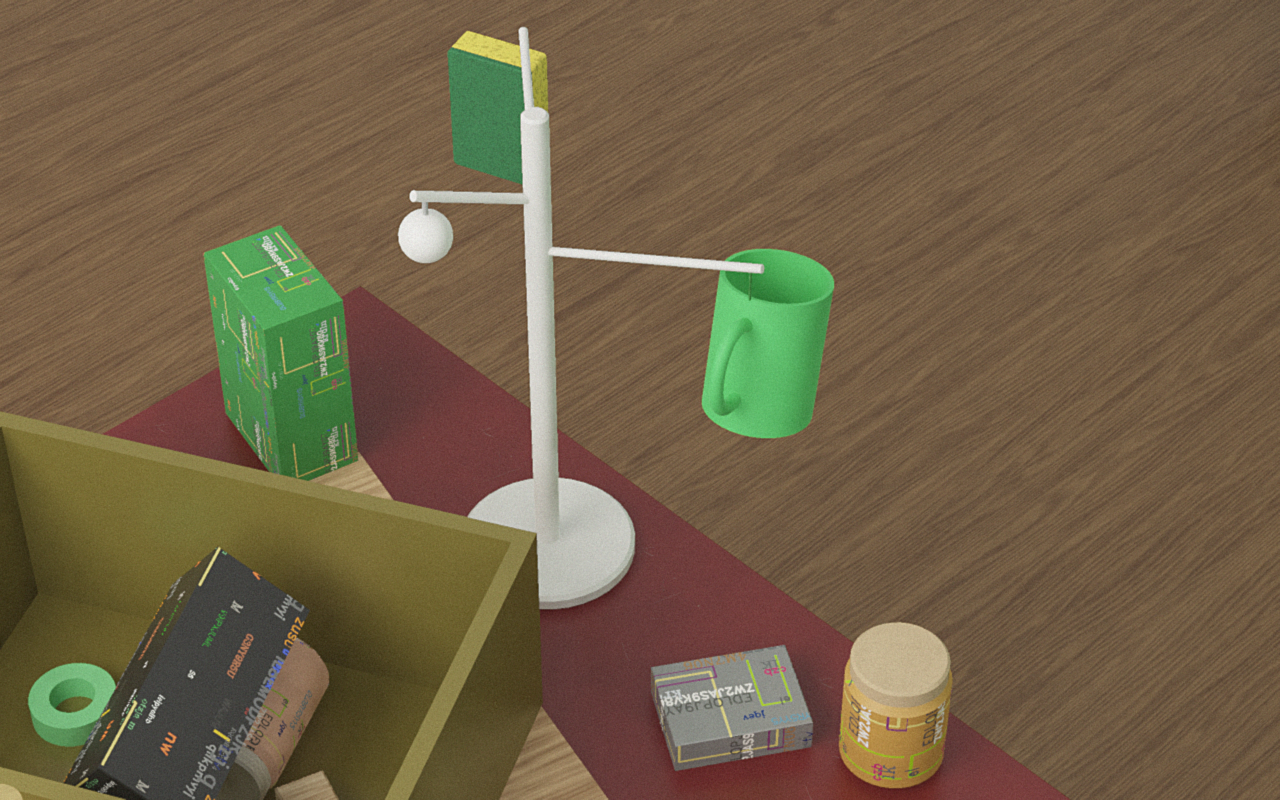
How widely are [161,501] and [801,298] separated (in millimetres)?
463

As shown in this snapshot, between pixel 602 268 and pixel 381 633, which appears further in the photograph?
pixel 602 268

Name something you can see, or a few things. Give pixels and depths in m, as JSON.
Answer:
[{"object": "box", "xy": [282, 355], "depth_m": 1.925}, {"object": "ball", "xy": [425, 236], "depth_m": 1.685}]

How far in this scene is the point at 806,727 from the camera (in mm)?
1808

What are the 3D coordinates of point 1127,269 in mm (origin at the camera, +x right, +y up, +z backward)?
(641, 172, -3454)

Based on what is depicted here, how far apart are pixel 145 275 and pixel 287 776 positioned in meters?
1.743

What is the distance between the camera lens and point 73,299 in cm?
340.4

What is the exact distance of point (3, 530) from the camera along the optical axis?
6.069 ft

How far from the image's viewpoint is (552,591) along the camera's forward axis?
191.5 cm

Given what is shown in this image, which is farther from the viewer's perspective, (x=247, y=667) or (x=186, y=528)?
(x=186, y=528)

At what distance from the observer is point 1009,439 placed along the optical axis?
3211 millimetres

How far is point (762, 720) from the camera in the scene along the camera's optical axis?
1.807 m

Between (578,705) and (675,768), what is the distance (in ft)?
0.297

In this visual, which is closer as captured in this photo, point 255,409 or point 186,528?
point 186,528

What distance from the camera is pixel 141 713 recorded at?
1640 mm

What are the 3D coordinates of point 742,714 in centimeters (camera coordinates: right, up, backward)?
(7.1, -21.7, -181.1)

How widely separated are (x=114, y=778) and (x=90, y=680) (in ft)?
0.782

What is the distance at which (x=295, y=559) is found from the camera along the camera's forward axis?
181.1cm
